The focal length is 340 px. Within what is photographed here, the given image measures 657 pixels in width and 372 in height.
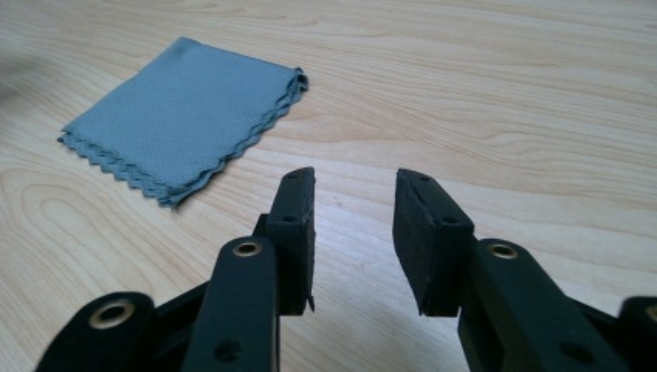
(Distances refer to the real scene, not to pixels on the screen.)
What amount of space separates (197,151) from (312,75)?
0.093m

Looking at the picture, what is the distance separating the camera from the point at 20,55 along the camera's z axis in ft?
1.039

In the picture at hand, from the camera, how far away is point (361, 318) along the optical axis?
12.8 cm

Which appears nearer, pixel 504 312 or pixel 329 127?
pixel 504 312

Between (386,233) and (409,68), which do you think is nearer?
(386,233)

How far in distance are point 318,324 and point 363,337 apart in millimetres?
18

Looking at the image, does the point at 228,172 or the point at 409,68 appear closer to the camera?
the point at 228,172

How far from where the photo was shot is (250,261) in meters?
0.067

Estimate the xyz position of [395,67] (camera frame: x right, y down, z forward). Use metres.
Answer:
(0.045, -0.079, 0.225)

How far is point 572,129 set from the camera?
172 mm

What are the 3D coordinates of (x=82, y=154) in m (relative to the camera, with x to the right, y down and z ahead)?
(-0.154, -0.020, 0.210)

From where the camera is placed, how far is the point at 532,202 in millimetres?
149

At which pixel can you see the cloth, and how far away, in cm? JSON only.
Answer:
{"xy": [182, 117], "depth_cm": 22.2}

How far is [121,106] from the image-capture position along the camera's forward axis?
9.39 inches

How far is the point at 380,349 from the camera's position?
120 mm

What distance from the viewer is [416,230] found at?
0.263ft

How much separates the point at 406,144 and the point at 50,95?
279 mm

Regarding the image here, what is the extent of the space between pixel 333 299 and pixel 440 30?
0.211 metres
